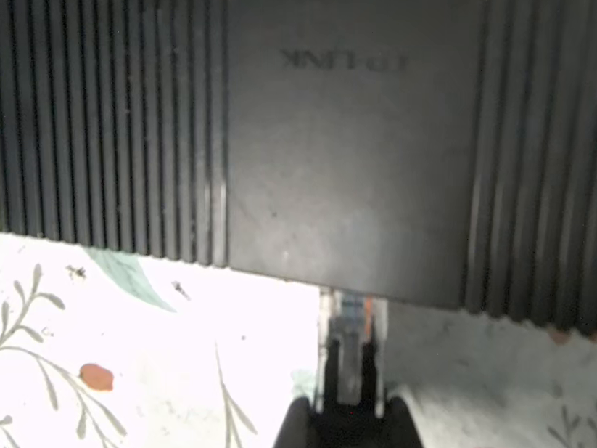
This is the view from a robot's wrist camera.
Out of the spot at pixel (x=392, y=104) and the spot at pixel (x=411, y=407), closest to the camera is the spot at pixel (x=392, y=104).
The distance from the camera to the spot at pixel (x=60, y=77) is 0.086 metres.
As far as I can tell, the spot at pixel (x=289, y=179) is 0.073 metres from the camera.
Between the spot at pixel (x=283, y=385) and the spot at pixel (x=369, y=376), the more distant from the lens is the spot at pixel (x=283, y=385).
From the lens, the spot at pixel (x=569, y=390) is about 0.095 metres away.
